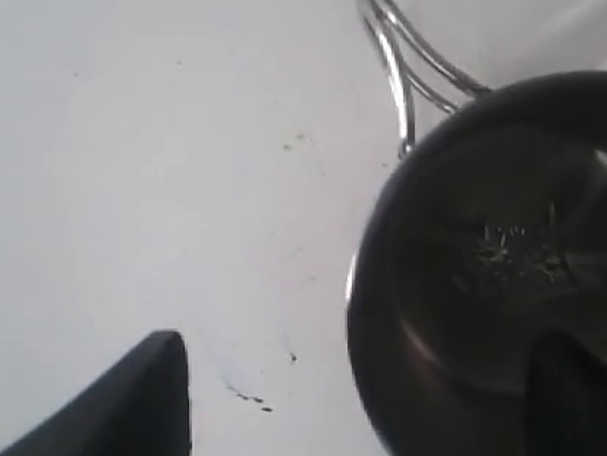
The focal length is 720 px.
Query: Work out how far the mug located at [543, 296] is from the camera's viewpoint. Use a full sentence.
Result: The distance between the lens and the mug located at [543, 296] is 19.3 cm.
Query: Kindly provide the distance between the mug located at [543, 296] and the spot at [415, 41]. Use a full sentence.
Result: The real-world distance between the mug located at [543, 296] and the spot at [415, 41] is approximately 8.1 cm.
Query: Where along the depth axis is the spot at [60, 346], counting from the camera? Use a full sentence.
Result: The estimated depth of the spot at [60, 346] from the camera is 22.4 cm.
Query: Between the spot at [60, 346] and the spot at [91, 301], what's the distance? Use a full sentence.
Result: Taking depth into account, the spot at [60, 346] and the spot at [91, 301] are 1.6 cm apart.
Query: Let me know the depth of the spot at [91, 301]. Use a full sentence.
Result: The distance from the camera to the spot at [91, 301] is 22.3 cm.
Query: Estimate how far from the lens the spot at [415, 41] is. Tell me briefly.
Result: The scene depth at the spot at [415, 41] is 20.7 cm.
